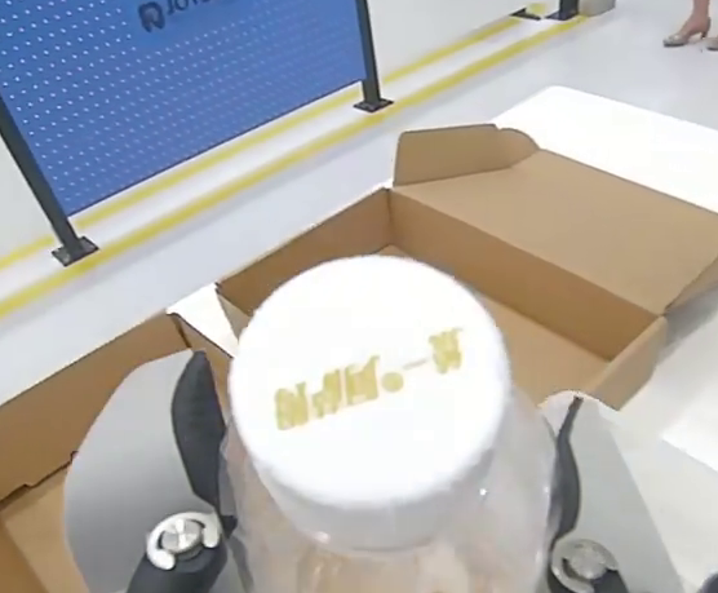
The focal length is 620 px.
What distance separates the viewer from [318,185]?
2.600 metres

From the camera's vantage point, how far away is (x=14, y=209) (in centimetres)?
226.6

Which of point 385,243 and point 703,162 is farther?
point 703,162

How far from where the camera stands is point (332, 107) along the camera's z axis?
3.154 m

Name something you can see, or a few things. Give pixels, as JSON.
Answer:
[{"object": "white cap", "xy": [369, 386]}]

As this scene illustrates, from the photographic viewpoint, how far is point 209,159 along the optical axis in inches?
112.40

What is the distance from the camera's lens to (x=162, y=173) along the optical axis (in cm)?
275.5

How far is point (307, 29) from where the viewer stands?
9.167ft

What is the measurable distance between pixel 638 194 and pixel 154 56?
2093 millimetres

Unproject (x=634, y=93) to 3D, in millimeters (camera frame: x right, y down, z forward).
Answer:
(1279, -939, 2957)

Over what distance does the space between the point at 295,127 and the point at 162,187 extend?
69.0cm

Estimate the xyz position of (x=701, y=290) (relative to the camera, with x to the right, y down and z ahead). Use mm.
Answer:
(285, -8, 500)

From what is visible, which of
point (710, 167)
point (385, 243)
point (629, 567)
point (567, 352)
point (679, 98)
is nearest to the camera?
point (629, 567)

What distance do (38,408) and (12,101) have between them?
1962 mm

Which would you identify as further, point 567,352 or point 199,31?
point 199,31

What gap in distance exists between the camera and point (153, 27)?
7.696 ft

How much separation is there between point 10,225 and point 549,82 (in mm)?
2459

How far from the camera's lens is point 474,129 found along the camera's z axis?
2.404 feet
